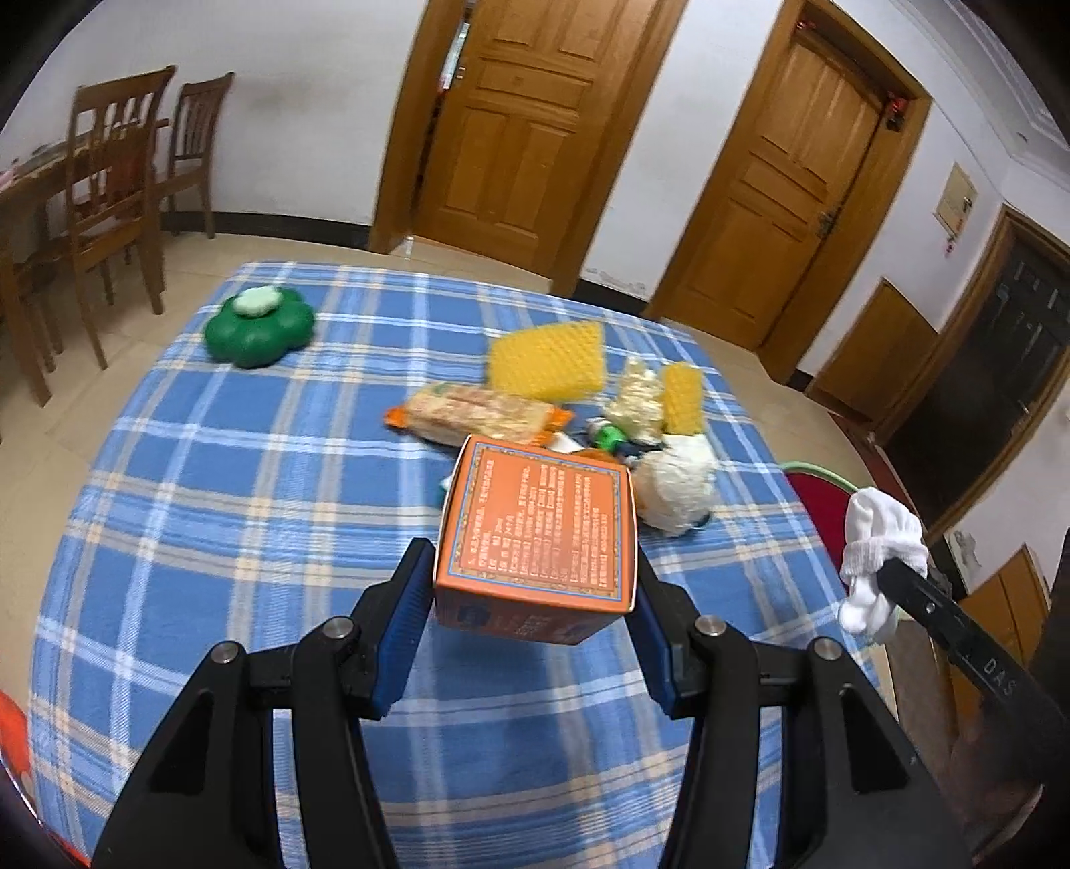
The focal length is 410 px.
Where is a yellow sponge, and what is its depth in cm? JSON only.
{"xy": [555, 363], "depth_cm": 26.5}
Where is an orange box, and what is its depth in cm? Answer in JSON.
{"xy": [536, 538], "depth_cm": 9.3}
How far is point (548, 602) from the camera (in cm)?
8.5
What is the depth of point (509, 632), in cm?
10.6
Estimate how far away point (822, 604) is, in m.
0.241
